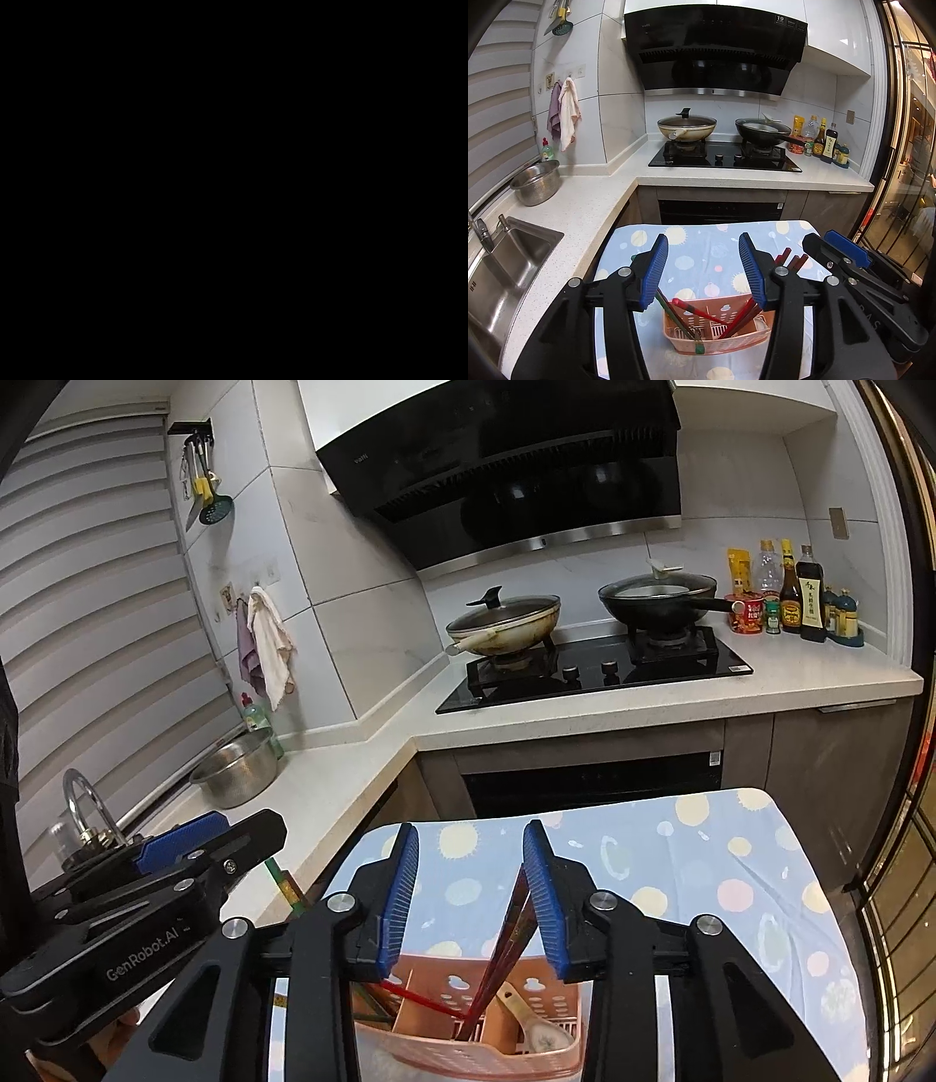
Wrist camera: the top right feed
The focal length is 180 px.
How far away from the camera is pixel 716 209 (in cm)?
81.2

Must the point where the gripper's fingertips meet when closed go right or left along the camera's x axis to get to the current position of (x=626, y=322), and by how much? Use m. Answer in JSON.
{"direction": "left", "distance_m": 0.030}

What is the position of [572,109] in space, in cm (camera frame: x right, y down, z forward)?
(-54.3, -33.2, 54.9)

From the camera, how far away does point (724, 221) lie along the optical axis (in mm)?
841

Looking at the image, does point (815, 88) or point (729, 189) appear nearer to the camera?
point (729, 189)

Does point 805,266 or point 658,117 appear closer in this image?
point 805,266

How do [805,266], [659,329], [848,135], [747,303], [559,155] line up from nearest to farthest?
[747,303], [659,329], [805,266], [559,155], [848,135]

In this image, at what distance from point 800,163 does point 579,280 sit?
1075 millimetres

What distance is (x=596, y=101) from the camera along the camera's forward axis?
568 mm

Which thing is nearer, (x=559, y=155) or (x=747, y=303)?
(x=747, y=303)

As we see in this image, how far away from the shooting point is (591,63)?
482 mm

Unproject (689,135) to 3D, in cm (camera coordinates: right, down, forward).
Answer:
(-6.6, -26.0, 84.3)

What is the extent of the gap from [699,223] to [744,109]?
806 mm

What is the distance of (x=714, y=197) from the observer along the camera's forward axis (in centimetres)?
77.5

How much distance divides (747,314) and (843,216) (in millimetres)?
1005

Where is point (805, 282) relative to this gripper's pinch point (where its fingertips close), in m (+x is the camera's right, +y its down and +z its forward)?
(0.052, 0.011, -0.060)

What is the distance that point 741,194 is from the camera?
76.6 cm

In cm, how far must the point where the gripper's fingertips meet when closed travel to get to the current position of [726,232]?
40.0

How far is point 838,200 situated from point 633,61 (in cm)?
139.3

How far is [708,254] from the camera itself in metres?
0.456

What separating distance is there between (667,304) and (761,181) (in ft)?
2.055

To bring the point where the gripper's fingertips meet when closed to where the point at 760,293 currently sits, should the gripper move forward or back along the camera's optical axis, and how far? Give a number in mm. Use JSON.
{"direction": "back", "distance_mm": 58}

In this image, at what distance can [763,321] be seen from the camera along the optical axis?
0.873 ft

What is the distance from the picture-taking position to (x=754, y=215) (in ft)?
2.707

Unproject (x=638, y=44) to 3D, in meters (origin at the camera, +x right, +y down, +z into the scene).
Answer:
(-0.317, -0.721, 0.631)

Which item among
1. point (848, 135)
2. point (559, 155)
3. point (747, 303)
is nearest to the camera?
point (747, 303)

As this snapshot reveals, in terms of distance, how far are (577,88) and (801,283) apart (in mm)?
872
